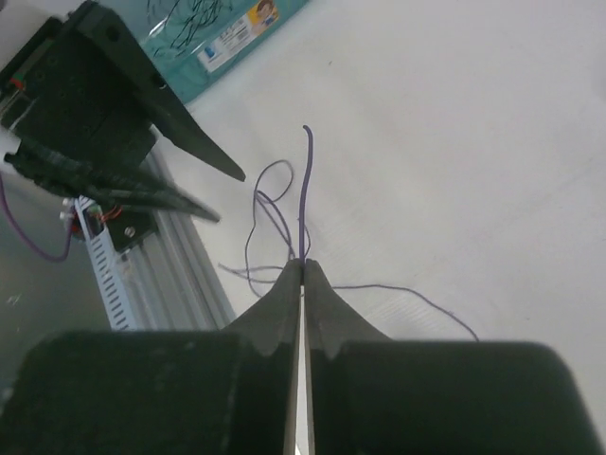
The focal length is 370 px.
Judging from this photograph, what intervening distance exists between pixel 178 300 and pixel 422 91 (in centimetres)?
39.9

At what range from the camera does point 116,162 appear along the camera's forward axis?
22.3cm

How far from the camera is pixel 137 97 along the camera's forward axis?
8.93 inches

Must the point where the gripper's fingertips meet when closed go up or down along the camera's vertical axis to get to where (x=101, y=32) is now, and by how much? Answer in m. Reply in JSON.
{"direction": "up", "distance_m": 0.124}

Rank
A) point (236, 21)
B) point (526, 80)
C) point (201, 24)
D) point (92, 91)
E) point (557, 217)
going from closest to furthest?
1. point (92, 91)
2. point (557, 217)
3. point (526, 80)
4. point (236, 21)
5. point (201, 24)

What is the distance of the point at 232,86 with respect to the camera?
54.5 centimetres

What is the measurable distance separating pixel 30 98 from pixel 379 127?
35.6 centimetres

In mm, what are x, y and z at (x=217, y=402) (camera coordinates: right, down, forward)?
(-8, 15, 33)

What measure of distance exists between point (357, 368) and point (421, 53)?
50.9cm

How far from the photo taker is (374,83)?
47.0 centimetres

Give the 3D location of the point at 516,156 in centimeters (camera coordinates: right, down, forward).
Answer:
(22.6, -8.0, 39.0)

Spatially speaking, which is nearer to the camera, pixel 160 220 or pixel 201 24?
pixel 160 220

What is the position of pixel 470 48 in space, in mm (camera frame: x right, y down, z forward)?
(201, -222, 443)

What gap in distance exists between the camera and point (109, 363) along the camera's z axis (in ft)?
0.107

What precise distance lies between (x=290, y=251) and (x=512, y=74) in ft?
1.069

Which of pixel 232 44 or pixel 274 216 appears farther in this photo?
pixel 232 44

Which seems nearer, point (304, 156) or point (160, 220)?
point (304, 156)

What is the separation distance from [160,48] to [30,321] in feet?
1.556

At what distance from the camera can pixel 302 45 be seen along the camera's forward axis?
52.5cm

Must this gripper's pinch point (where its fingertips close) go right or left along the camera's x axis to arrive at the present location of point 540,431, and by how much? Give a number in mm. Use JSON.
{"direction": "right", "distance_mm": 20}

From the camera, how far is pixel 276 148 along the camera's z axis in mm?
489

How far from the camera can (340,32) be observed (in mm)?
511

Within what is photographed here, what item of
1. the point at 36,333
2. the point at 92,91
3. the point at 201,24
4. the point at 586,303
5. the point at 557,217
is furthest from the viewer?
the point at 201,24

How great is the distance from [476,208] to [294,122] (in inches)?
9.92

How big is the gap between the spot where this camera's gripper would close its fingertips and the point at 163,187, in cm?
15.6

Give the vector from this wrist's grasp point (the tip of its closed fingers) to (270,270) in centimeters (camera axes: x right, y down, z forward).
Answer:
(-3.9, 2.8, 29.2)

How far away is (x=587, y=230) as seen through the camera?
35.0cm
